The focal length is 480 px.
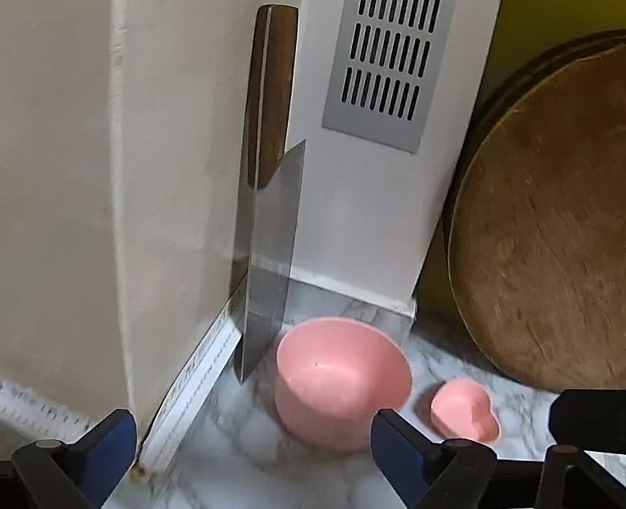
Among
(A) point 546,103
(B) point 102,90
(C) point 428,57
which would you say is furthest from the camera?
(C) point 428,57

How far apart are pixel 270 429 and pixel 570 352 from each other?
31.1 cm

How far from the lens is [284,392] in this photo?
0.356 m

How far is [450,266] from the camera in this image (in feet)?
1.355

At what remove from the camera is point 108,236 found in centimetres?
18.6

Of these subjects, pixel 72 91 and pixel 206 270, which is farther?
pixel 206 270

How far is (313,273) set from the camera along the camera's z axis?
1.536 ft

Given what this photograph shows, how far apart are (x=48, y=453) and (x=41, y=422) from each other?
0.754 ft

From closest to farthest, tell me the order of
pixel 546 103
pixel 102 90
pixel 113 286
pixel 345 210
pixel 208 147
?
pixel 102 90
pixel 113 286
pixel 208 147
pixel 546 103
pixel 345 210

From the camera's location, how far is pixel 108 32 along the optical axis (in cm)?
14.2

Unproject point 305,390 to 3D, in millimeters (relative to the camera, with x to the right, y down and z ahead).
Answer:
(-5, 119, 419)

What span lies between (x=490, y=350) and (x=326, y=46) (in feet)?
1.051

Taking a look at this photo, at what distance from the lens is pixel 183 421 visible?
0.302m

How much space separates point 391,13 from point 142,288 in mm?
271

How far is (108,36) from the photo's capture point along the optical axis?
142mm

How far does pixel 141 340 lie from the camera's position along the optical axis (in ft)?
0.773

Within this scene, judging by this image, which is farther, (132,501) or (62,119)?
(132,501)

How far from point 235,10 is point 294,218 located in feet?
0.690

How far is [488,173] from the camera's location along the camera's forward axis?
35.9cm

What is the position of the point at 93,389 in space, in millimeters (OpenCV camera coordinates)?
(-123, 75, 247)

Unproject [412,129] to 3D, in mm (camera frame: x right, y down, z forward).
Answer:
(81, -101, 378)

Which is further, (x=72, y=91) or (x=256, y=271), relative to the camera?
(x=256, y=271)

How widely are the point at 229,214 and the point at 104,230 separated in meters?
0.140
